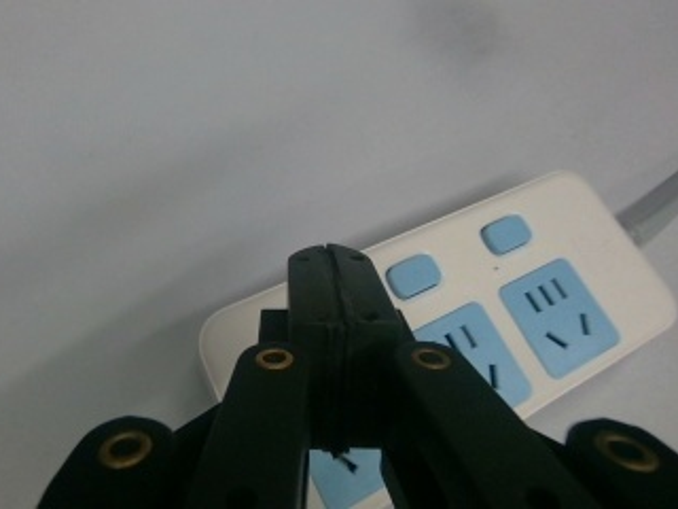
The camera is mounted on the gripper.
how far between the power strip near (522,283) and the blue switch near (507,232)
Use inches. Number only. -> 0.8
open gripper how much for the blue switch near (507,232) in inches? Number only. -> 0.5
